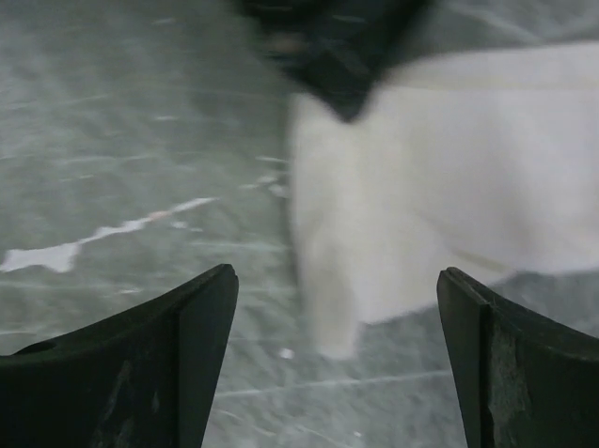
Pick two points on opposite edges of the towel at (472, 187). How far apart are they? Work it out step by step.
Physical span ≈ 16.1 cm
Endpoints: (435, 56), (499, 281)
Span in the image = √((499 − 435)² + (281 − 56)²) = 234 px
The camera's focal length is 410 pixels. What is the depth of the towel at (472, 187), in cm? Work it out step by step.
Depth = focal length × physical span / span in the image = 410 × 16.1 / 234 = 28.2 cm
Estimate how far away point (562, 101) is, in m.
0.270
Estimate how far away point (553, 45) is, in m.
0.273
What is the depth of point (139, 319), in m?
0.091
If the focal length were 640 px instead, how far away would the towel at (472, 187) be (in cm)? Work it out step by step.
Depth = focal length × physical span / span in the image = 640 × 16.1 / 234 = 44.0 cm
